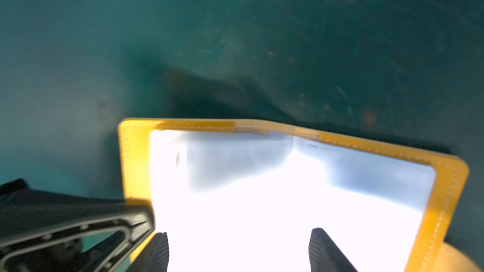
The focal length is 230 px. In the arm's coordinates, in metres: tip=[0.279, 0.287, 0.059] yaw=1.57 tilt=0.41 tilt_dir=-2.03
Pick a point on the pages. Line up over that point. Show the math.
Pages: at (272, 214)
Going straight down, the gripper lands at: (250, 194)
Offset right in the picture ≈ 0.011 m
Offset up in the picture ≈ -0.013 m
Picture right, in the arm's axes = (cos(yaw), sin(yaw)) = (cos(1.57), sin(1.57)) = (0.001, 1.000)
Picture up, in the arm's axes = (-sin(yaw), cos(yaw)) = (-1.000, 0.001)
Move = offset right × picture right + offset up × picture up = 0.011 × (0.001, 1.000) + (-0.013) × (-1.000, 0.001) = (0.013, 0.011) m
New position = tip + move = (0.279, 0.287) + (0.013, 0.011) = (0.292, 0.298) m
Distance to move = √(0.013² + 0.011²) = 0.017 m
Lined up before moving (within 0.02 m)? 0.017 < 0.02, so yes
